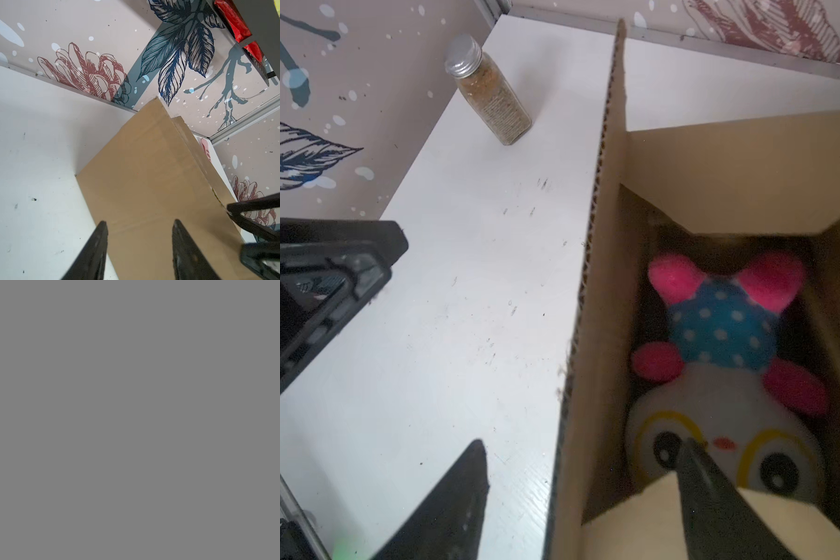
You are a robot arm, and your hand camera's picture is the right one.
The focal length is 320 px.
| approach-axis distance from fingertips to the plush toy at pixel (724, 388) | 8.9 centimetres |
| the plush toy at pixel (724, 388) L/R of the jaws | right |
